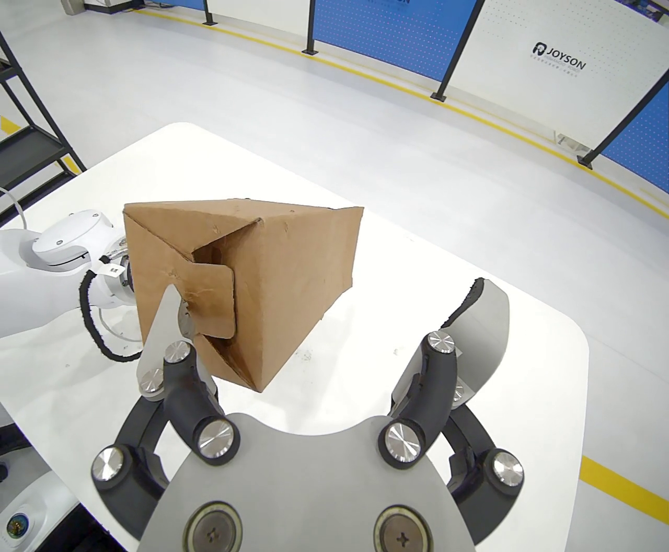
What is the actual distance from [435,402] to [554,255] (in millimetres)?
1967

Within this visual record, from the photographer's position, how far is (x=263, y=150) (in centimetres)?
167.4

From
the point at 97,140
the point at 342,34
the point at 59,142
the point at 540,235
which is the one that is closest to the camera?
the point at 59,142

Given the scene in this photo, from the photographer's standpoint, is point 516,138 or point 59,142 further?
point 516,138

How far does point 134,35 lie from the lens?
2573 millimetres

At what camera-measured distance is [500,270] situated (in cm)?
131.6

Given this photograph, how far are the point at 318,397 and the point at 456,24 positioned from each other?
2.83 meters

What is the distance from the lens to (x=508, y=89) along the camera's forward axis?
192.2cm

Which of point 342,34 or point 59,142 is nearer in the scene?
point 59,142

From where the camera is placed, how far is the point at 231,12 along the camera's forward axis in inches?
104.22

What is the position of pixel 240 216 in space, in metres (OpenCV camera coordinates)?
(-0.030, -0.022, 0.102)

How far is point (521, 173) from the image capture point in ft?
5.85

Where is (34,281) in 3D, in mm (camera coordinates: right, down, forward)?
(-261, 8, 229)

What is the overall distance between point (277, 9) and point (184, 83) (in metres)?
1.39

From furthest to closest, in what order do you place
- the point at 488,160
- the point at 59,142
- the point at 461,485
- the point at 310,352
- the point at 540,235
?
1. the point at 488,160
2. the point at 540,235
3. the point at 59,142
4. the point at 310,352
5. the point at 461,485

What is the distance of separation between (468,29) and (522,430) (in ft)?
9.09

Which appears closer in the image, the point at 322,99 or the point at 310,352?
the point at 310,352

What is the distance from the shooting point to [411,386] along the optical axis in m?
0.08

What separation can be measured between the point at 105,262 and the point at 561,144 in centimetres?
328.2

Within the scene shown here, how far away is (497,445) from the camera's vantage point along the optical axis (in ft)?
1.02

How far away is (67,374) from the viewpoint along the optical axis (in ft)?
1.05

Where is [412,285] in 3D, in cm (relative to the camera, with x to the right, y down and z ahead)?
(17.0, 2.5, 42.7)

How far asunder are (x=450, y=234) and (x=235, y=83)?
84.34 inches
